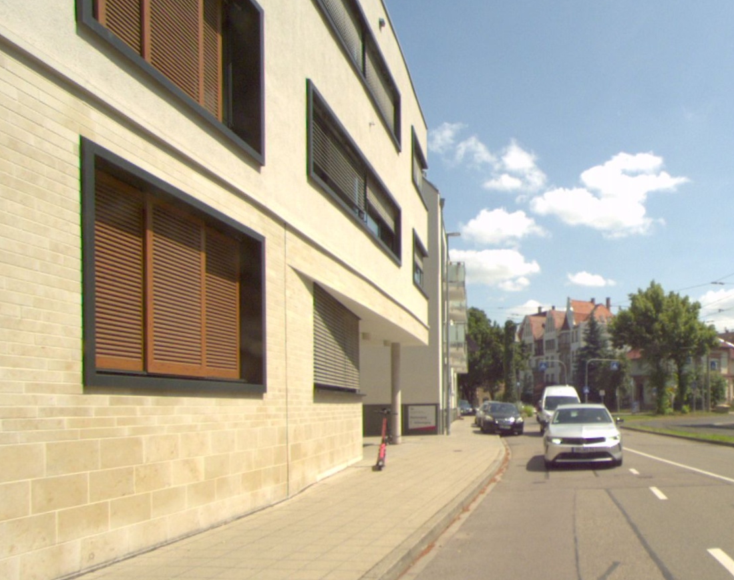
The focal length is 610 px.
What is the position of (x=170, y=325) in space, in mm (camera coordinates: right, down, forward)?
(-1932, 440, 7448)

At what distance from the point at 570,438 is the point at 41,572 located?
10305 millimetres

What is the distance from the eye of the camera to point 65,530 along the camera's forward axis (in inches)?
219

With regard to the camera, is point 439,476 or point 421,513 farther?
point 439,476

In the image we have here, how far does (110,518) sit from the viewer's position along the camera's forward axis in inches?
237

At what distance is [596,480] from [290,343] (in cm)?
668

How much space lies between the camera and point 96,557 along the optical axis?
19.1 ft

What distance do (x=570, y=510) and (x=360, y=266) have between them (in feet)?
22.2

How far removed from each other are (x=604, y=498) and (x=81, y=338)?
7532mm

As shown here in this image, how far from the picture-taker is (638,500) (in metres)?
8.87

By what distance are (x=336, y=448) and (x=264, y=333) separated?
13.6ft

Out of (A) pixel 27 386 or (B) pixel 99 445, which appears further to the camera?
(B) pixel 99 445

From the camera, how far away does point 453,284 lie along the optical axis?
29824 mm

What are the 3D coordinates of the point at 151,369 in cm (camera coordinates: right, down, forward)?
(-203, 86, 707)

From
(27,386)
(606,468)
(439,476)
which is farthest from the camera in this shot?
(606,468)

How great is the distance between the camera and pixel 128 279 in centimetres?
702

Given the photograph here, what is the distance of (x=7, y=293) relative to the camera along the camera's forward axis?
5.48m

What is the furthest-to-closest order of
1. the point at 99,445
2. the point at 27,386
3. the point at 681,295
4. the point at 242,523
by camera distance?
the point at 681,295 > the point at 242,523 > the point at 99,445 > the point at 27,386

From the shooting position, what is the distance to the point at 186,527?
22.7ft

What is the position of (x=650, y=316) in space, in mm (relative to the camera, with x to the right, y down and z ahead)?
(23675, 1644, 47781)

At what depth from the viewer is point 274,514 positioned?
865cm

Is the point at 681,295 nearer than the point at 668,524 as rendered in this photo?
No

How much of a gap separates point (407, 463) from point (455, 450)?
3.93 m
